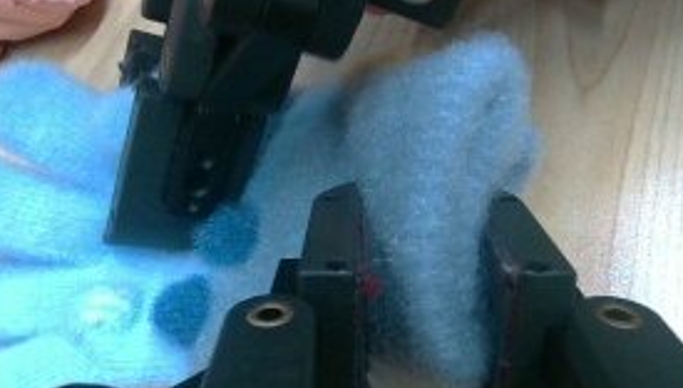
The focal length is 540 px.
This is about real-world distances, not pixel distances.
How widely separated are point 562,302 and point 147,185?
76 millimetres

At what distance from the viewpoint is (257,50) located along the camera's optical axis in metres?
0.08

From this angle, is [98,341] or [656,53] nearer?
[98,341]

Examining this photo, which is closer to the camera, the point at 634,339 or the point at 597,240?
the point at 634,339

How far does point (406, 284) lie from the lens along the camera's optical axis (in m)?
0.08

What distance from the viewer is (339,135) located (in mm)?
103

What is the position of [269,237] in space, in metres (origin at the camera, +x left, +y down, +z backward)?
(0.013, 0.008, -0.100)

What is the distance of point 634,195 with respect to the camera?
0.11 metres

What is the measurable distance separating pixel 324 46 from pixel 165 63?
0.03 m

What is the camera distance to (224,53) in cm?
8.5

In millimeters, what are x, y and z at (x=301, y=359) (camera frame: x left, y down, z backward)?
(4, 19, -61)

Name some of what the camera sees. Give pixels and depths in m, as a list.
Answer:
- blue glove (433, 165): 0.086 m

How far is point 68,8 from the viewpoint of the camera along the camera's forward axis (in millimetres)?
179

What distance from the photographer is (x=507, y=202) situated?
0.09 meters

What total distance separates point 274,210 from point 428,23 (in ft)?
0.14

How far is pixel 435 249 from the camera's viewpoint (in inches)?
3.20

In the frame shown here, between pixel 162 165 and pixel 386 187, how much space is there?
0.140 ft

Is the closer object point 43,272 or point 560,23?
point 43,272
